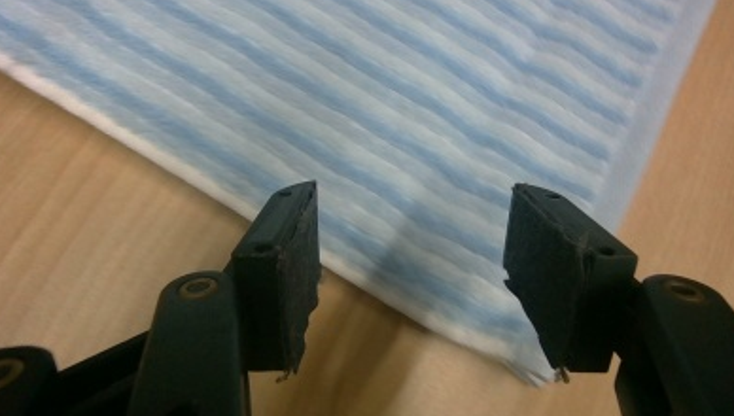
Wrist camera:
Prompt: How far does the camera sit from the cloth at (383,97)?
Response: roughly 157 mm

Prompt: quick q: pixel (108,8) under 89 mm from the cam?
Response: no

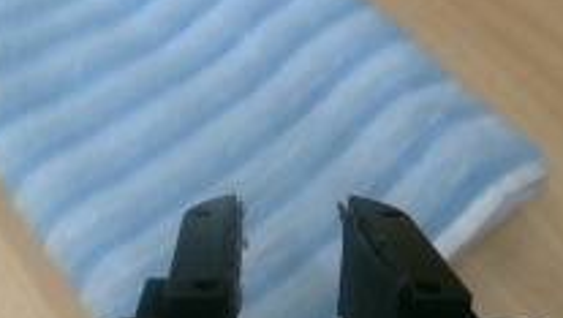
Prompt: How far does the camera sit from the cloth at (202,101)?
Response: roughly 213 mm

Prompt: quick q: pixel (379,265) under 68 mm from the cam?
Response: no

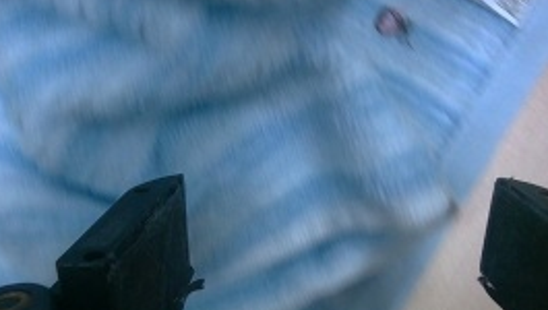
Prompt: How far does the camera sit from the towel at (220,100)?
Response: roughly 143 mm

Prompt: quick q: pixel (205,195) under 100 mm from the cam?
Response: no

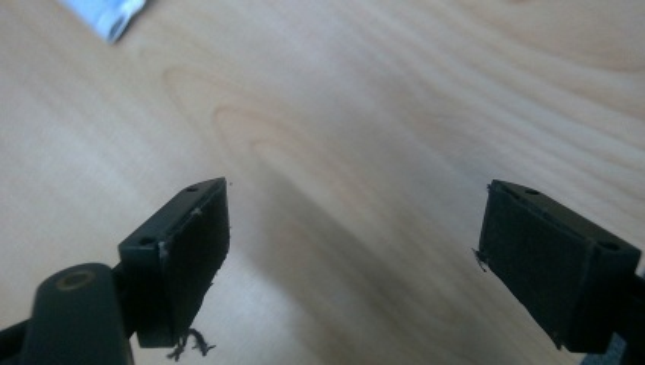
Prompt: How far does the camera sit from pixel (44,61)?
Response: roughly 148 mm

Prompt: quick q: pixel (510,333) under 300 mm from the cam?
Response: yes

